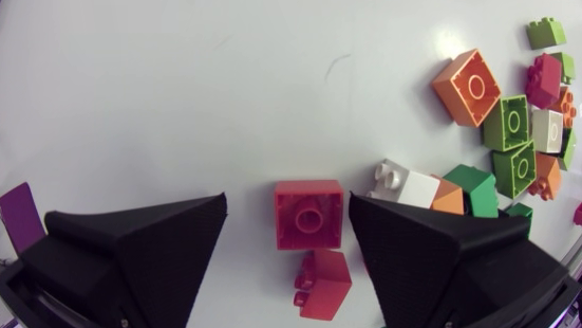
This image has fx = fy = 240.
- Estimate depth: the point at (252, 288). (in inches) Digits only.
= 6
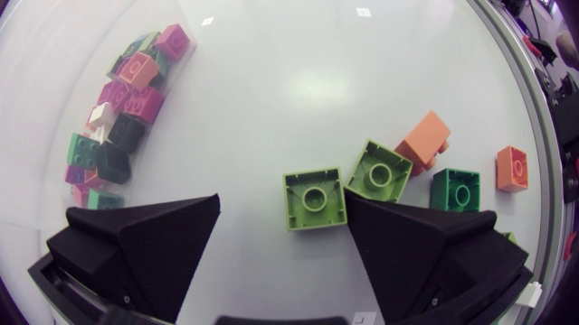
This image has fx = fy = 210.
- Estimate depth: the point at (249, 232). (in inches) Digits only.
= 5
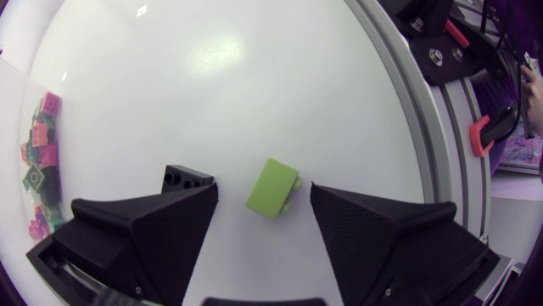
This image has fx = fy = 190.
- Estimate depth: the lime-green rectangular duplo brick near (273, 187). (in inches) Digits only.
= 4
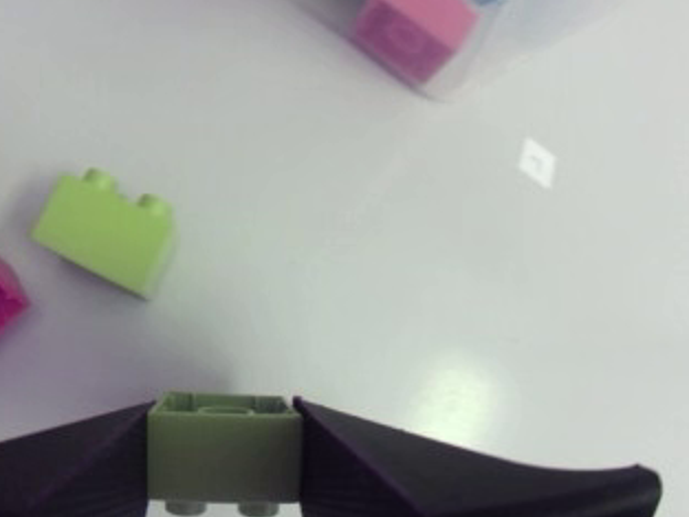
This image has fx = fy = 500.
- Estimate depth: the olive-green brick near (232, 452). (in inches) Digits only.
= 4
